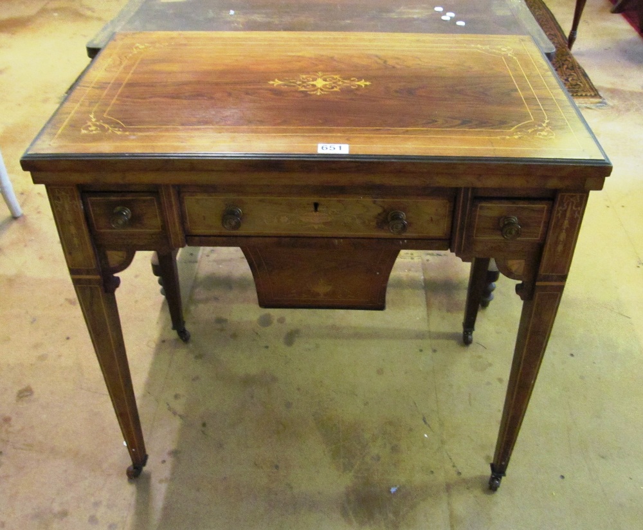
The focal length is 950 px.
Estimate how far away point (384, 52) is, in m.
1.476
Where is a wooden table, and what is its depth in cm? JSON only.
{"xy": [319, 175], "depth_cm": 123.0}
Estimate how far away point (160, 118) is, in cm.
129.9
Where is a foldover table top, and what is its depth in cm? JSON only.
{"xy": [320, 103], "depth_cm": 133.5}
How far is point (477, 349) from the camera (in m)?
1.834
